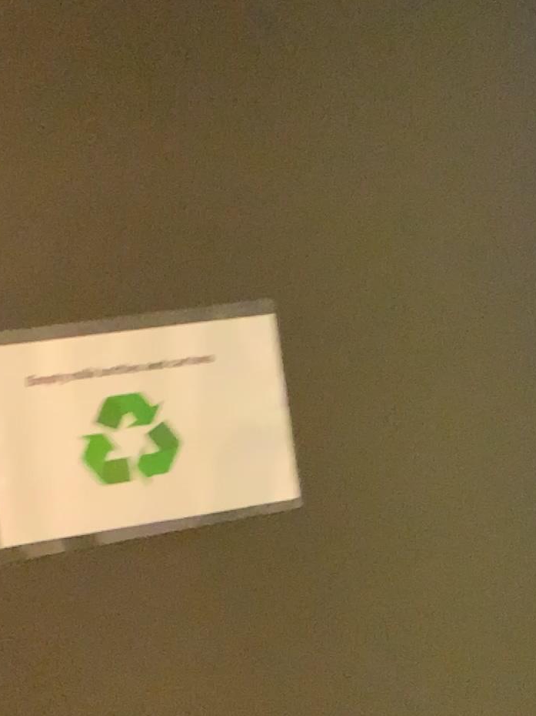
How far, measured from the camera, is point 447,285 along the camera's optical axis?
3.04 ft

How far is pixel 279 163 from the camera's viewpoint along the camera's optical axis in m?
0.90

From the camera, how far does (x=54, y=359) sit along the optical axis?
84 centimetres

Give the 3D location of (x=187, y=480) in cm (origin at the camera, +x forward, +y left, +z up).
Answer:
(86, 6, -9)

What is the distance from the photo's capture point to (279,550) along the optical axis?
0.88 m

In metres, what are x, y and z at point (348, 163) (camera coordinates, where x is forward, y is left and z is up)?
(0.91, -0.06, 0.14)

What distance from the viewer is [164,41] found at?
2.88ft

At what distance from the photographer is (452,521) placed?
3.01 feet

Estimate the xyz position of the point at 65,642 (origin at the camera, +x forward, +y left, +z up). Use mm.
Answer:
(837, 138, -194)

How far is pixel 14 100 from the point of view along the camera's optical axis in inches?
33.4

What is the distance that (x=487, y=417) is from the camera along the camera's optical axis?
0.93 m

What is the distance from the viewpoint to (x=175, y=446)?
34.0 inches
